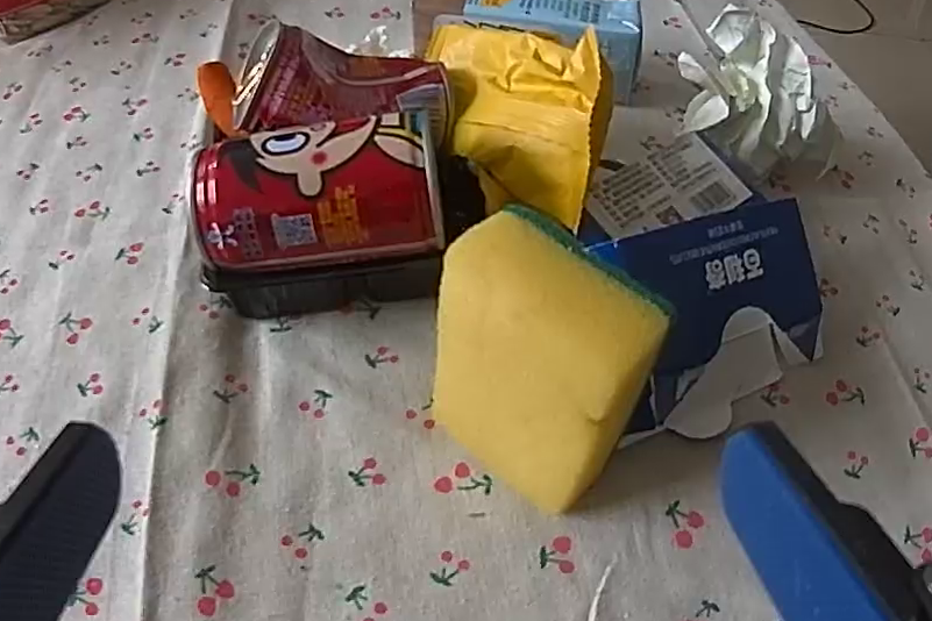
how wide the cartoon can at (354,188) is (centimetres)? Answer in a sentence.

The breadth of the cartoon can at (354,188) is about 4.8 centimetres.

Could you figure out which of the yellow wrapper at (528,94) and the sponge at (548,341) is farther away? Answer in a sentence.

For the yellow wrapper at (528,94) versus the sponge at (548,341), the deeper object is the yellow wrapper.

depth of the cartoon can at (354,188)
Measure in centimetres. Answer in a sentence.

The estimated depth of the cartoon can at (354,188) from the camera is 23.3 centimetres.

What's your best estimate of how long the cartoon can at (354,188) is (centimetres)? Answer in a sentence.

The longest visible dimension of the cartoon can at (354,188) is 8.3 centimetres.

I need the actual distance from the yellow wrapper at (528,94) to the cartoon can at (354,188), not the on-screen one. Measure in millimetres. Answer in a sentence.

distance from the yellow wrapper at (528,94) to the cartoon can at (354,188) is roughly 83 millimetres

